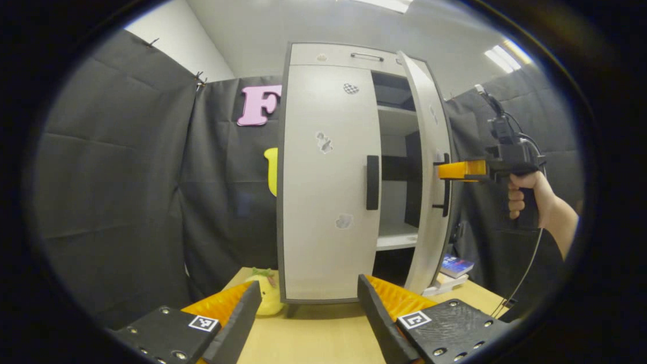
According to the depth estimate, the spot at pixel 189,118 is 0.906 m from the camera.
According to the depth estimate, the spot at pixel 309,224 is 0.477 m from the camera.
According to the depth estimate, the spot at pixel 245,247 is 0.970 m from the camera.
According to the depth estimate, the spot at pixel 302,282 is 0.482 m from the camera.
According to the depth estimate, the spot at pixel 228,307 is 0.086 m from the camera.
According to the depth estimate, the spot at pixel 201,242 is 0.867 m from the camera.
